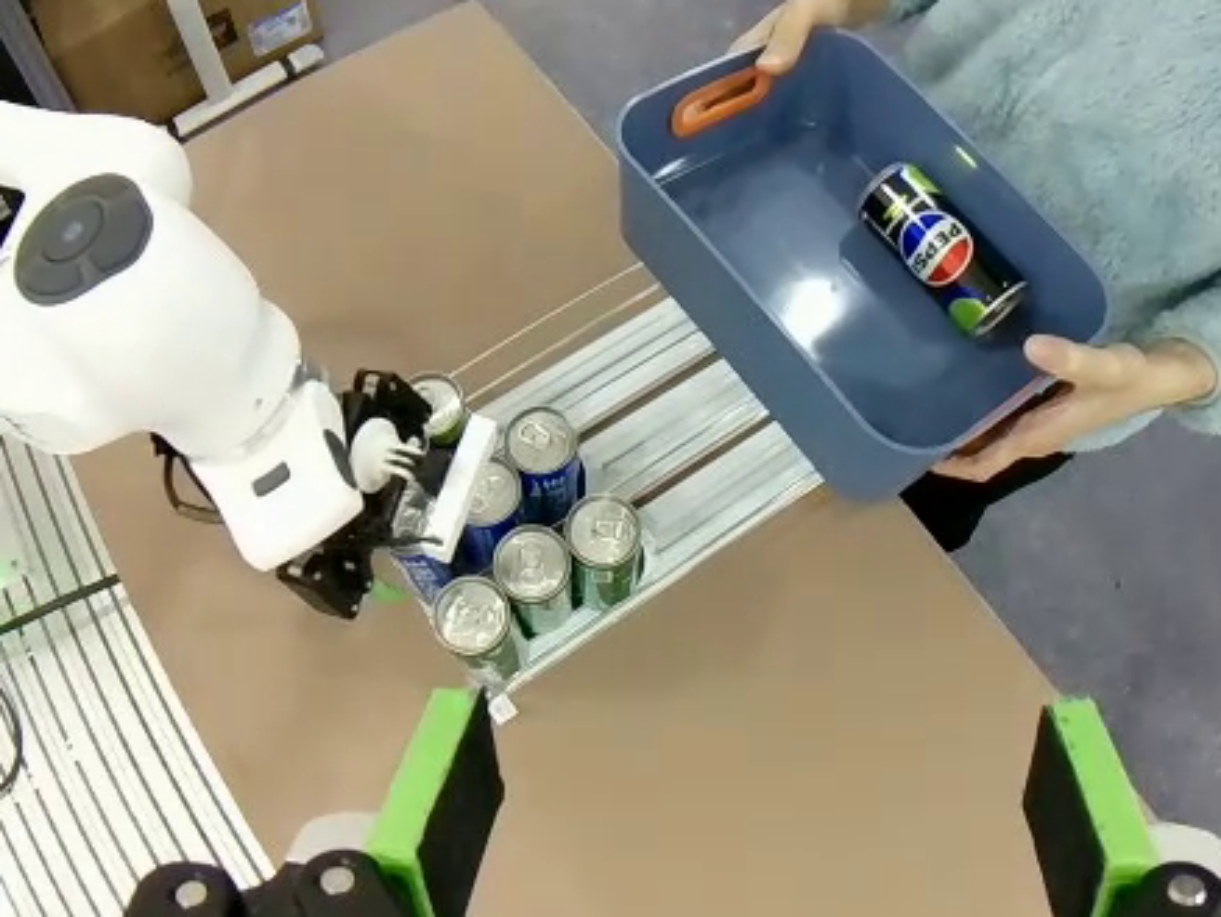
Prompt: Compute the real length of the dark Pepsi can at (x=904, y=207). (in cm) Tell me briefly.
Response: Roughly 13.0 cm.

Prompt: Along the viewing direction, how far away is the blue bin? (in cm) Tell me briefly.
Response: 73.0 cm or so.

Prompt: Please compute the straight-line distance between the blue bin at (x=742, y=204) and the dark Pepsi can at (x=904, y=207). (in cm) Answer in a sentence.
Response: It comes to 12.2 cm.

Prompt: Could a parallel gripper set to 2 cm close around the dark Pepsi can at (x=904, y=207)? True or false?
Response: False

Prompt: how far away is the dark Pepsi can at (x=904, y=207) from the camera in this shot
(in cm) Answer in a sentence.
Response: It's about 68.6 cm away.

